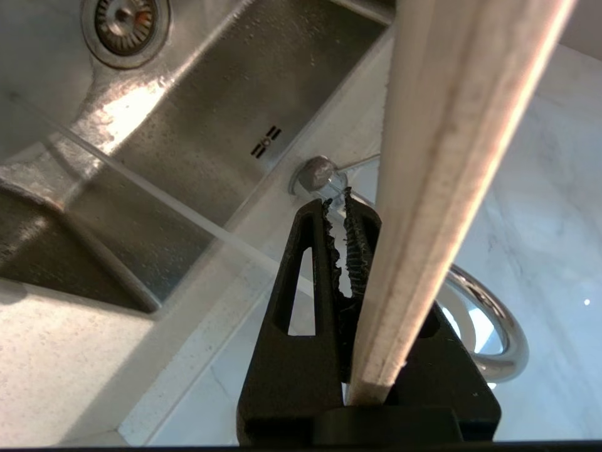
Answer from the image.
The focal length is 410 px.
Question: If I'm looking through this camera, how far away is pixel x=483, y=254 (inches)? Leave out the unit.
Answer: 20.6

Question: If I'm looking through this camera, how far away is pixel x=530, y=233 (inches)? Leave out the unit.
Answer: 20.8

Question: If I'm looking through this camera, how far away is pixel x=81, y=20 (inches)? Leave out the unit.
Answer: 15.7

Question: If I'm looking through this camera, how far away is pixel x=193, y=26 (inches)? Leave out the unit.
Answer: 20.3

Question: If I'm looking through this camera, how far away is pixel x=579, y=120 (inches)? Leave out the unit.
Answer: 22.6

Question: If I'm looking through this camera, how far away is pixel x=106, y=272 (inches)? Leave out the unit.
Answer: 18.4

